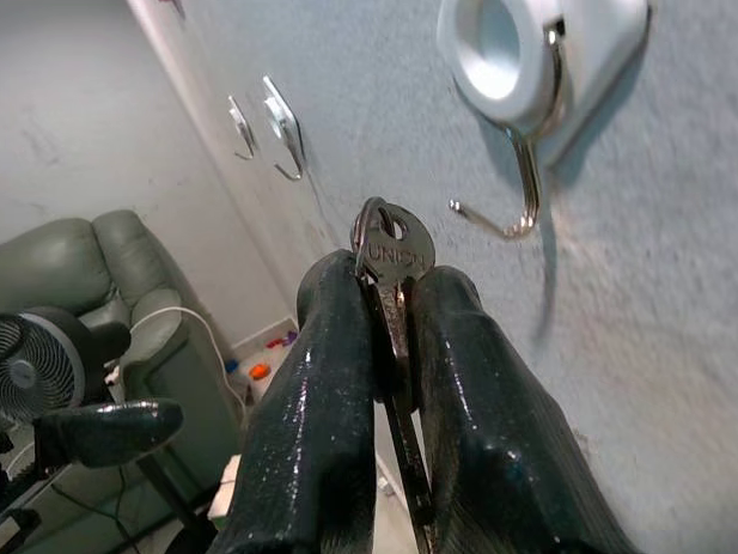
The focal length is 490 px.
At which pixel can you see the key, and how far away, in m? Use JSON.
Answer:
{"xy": [395, 251], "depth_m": 0.104}

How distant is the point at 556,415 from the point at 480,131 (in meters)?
0.086

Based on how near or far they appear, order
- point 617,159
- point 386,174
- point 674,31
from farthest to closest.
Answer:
point 386,174
point 617,159
point 674,31

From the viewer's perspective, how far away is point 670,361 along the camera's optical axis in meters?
0.108

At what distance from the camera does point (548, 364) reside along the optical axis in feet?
0.518

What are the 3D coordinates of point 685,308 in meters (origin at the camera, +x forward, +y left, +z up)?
(0.096, -0.064, -0.006)

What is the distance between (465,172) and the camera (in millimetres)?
146

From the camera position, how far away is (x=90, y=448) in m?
0.227

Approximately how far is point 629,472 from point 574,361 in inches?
1.51

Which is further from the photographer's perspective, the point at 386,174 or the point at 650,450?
the point at 386,174

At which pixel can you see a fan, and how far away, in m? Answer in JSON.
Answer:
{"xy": [29, 359], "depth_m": 0.854}

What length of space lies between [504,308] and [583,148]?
0.076 meters

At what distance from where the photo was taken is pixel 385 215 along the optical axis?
110mm

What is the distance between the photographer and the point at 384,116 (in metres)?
0.181

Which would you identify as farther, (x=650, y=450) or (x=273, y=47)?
(x=273, y=47)

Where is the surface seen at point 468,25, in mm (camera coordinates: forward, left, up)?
(101, -21, 54)

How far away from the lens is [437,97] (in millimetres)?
140

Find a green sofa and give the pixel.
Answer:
(68, 274)

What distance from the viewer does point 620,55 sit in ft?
0.258

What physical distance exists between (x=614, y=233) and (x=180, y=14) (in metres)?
0.620
